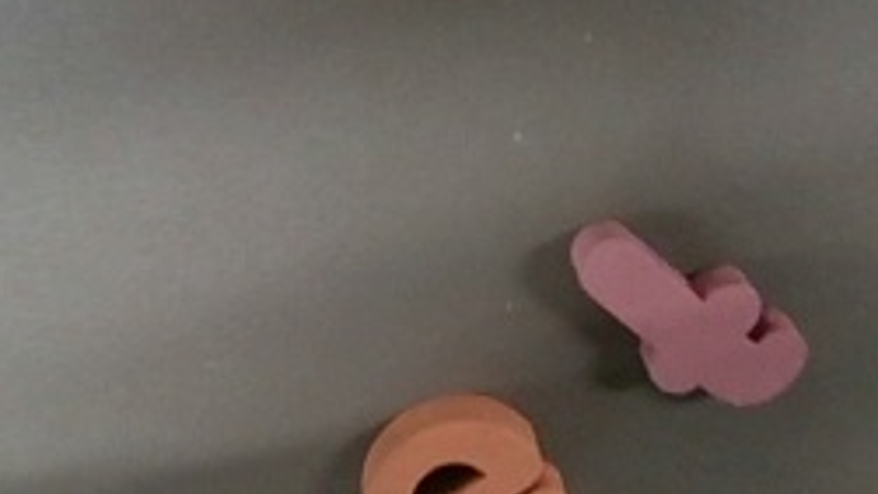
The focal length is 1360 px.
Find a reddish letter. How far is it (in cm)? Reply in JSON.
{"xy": [687, 313], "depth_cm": 17.5}
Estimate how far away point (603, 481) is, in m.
0.19
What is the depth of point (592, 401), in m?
0.18
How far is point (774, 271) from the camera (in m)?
0.18
